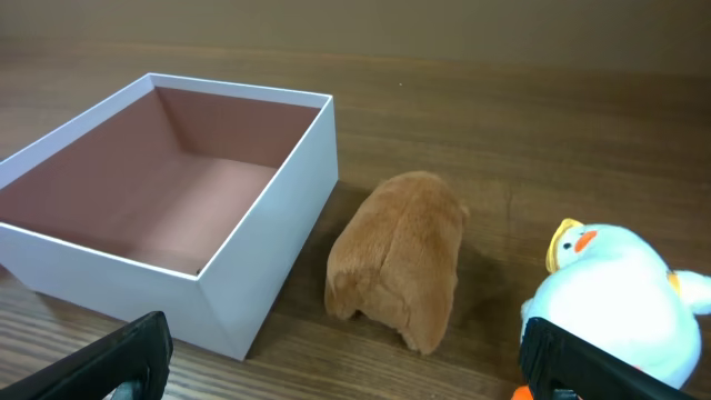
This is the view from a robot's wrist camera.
Query: If tape were laid horizontally from the left edge of the picture, which would it reach only using more tape, the brown plush or the white penguin-like toy?
[a] the white penguin-like toy
[b] the brown plush
Result: [a]
Query: A curtain drawn sideways across the camera's view hides the brown plush sooner than the white penguin-like toy. Was it drawn from the right or left?
[a] left
[b] right
Result: [a]
